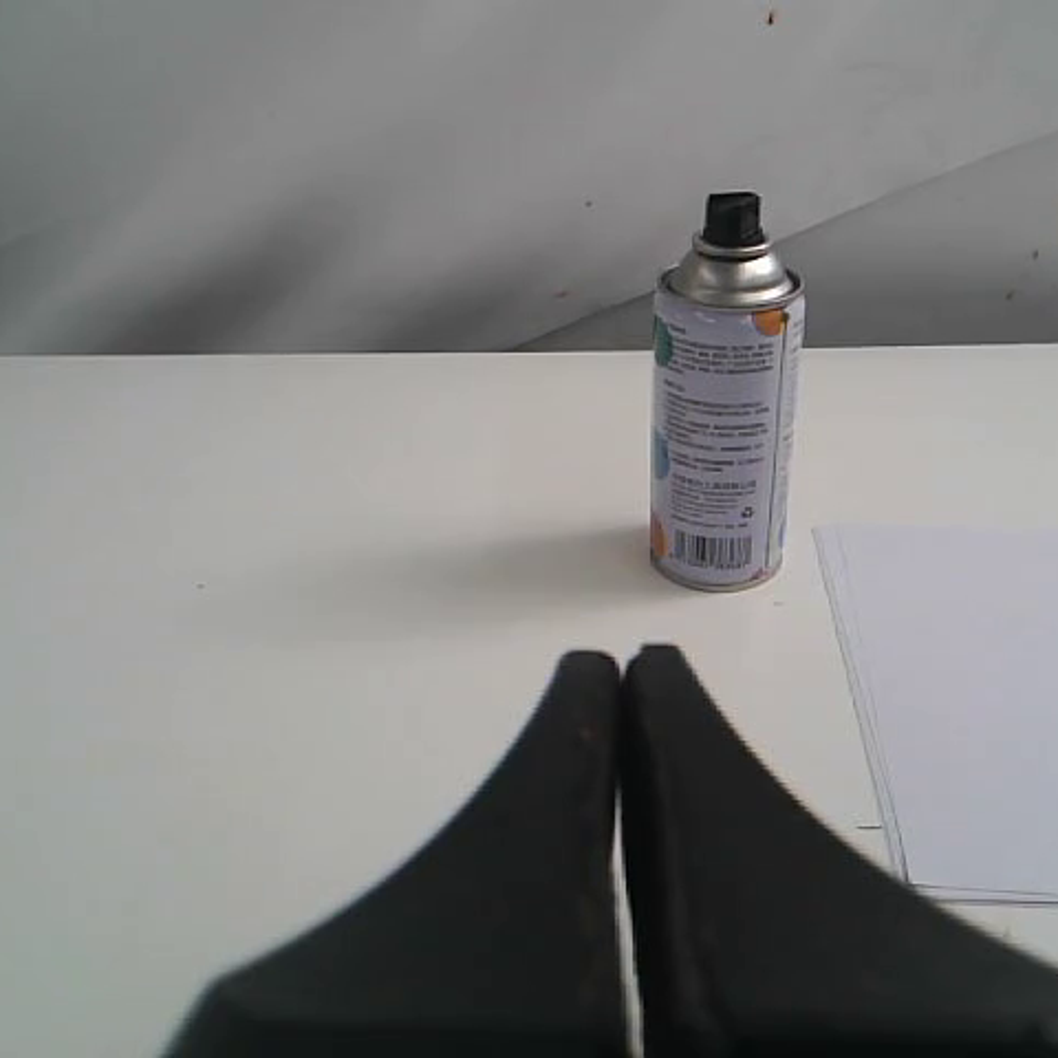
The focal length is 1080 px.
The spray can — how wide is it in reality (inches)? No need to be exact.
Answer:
Around 2 inches.
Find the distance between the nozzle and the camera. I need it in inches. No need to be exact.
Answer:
Around 16 inches.
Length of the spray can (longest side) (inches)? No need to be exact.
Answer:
Around 7 inches.
